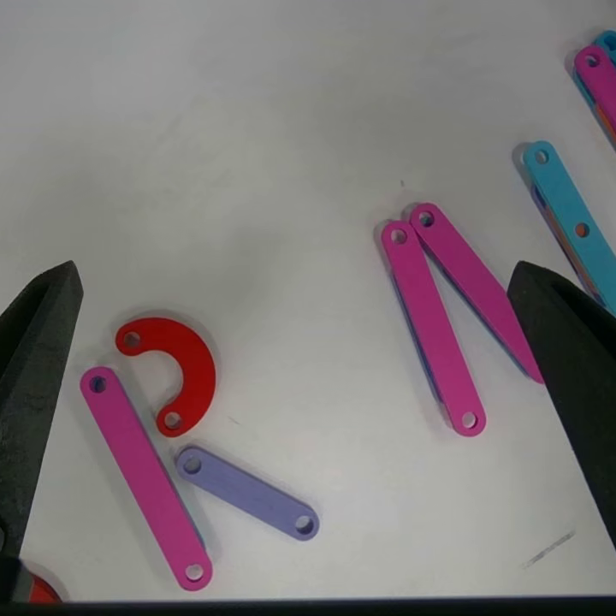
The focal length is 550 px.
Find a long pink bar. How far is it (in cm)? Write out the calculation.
Position in the image: (446, 366)
Opposite edges: (390, 223), (472, 436)
Size in pixels = √((472 - 390)² + (436 - 223)²) = 228 px
Real size ≈ 13.0 cm
Depth = focal length × real size / size in pixels = 550 × 13.0 / 228 = 31.4 cm
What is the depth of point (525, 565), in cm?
31.8
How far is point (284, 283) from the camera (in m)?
0.322
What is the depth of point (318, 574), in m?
0.310
